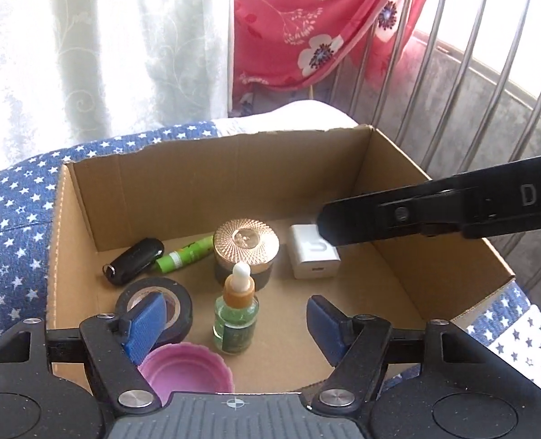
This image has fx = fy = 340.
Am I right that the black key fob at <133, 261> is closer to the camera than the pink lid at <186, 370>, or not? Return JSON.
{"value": false}
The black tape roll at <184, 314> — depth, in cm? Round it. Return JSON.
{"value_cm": 26}
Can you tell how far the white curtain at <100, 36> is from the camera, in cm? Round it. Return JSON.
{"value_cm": 67}
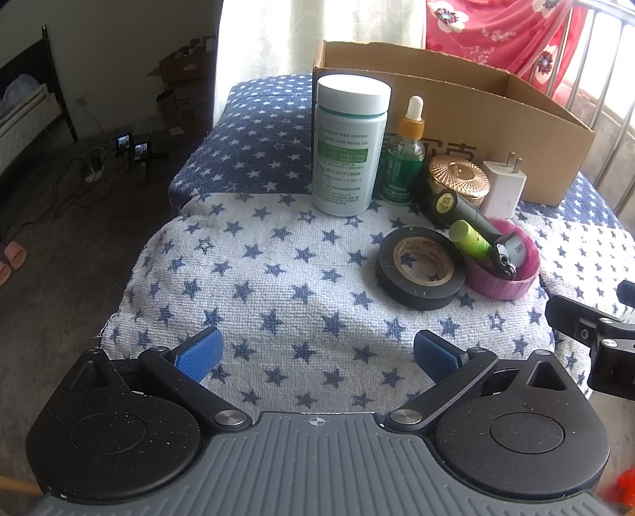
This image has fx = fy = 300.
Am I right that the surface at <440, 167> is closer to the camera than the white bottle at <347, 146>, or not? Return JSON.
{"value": false}
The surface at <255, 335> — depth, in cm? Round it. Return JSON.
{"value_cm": 17}
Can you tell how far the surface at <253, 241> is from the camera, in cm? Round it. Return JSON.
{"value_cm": 22}
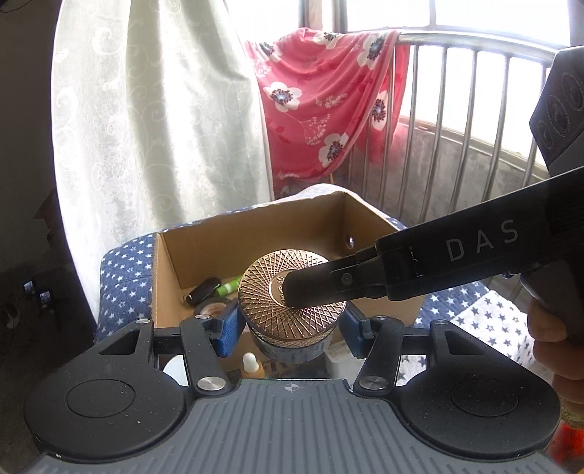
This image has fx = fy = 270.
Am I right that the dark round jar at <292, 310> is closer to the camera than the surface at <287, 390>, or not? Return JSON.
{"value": false}
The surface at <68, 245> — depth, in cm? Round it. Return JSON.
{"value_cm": 29}
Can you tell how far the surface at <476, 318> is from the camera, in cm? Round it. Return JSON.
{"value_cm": 33}
